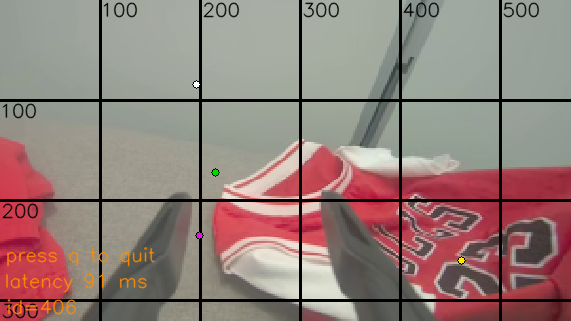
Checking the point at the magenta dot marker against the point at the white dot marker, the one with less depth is the point at the magenta dot marker.
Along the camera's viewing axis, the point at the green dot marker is 35 centimeters out.
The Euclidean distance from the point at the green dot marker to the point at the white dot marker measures 34 centimeters.
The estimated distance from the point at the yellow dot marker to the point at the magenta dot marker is 21 centimeters.
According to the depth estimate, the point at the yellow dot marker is 27 centimeters from the camera.
